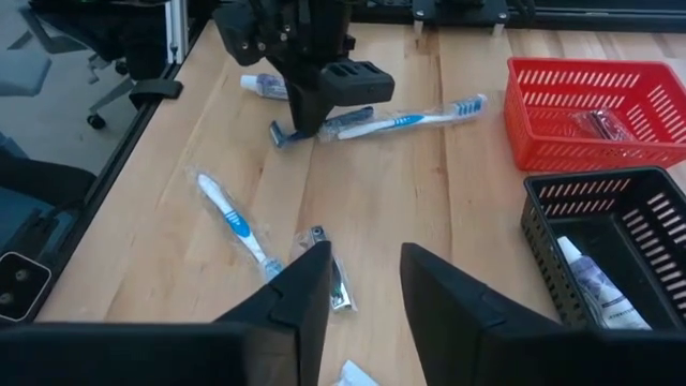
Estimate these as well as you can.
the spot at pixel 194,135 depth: 0.382 m.
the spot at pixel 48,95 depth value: 1.734 m.
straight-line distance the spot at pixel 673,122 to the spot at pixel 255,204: 0.394 m.
